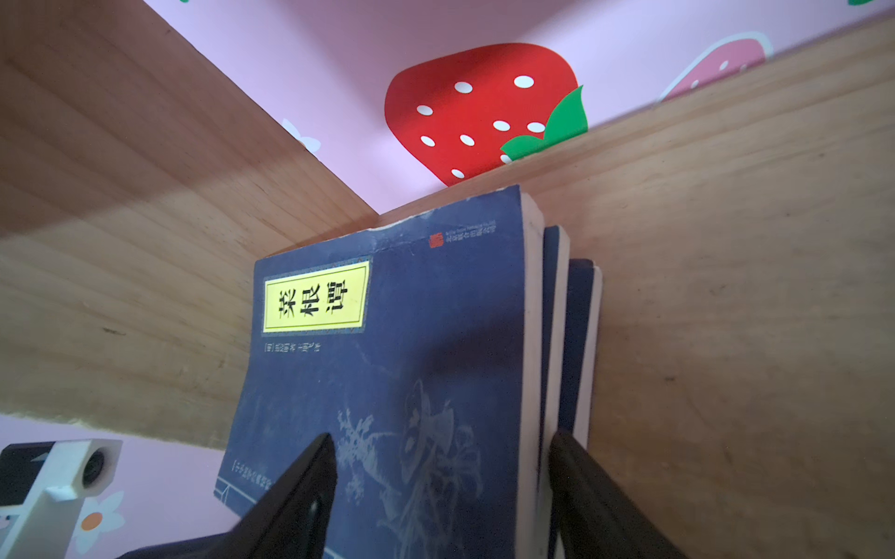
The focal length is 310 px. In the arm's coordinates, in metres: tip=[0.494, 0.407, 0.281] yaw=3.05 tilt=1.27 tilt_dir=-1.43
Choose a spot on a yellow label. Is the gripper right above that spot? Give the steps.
Yellow label: pixel (318, 299)
Where the gripper would land: (446, 454)
Gap right in the picture: about -0.068 m
Gap up in the picture: about 0.073 m
Picture right, in the arm's axes = (cos(yaw), sin(yaw)) = (cos(3.05), sin(3.05)) = (-0.996, 0.091)
Picture up, in the arm's axes = (-sin(yaw), cos(yaw)) = (-0.091, -0.996)
Move = gap right * picture right + gap up * picture up = -0.068 * (-0.996, 0.091) + 0.073 * (-0.091, -0.996) = (0.061, -0.079) m
Goal = tip + move = (0.494, 0.407) + (0.061, -0.079) = (0.555, 0.328) m
Distance to move = sqrt(0.061^2 + (-0.079)^2) = 0.100 m
Lined up (within 0.02 m)? 0.100 >= 0.02, so no
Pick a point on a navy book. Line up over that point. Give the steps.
Navy book: pixel (396, 354)
Where the gripper would land: (446, 454)
Gap right in the picture: about -0.019 m
Gap up in the picture: about 0.034 m
Picture right, in the arm's axes = (cos(yaw), sin(yaw)) = (cos(3.05), sin(3.05)) = (-0.996, 0.091)
Picture up, in the arm's axes = (-sin(yaw), cos(yaw)) = (-0.091, -0.996)
Move = gap right * picture right + gap up * picture up = -0.019 * (-0.996, 0.091) + 0.034 * (-0.091, -0.996) = (0.016, -0.036) m
Goal = tip + move = (0.494, 0.407) + (0.016, -0.036) = (0.510, 0.371) m
Distance to move = sqrt(0.016^2 + (-0.036)^2) = 0.039 m
Lined up before the move (within 0.02 m)? 0.039 >= 0.02, so no
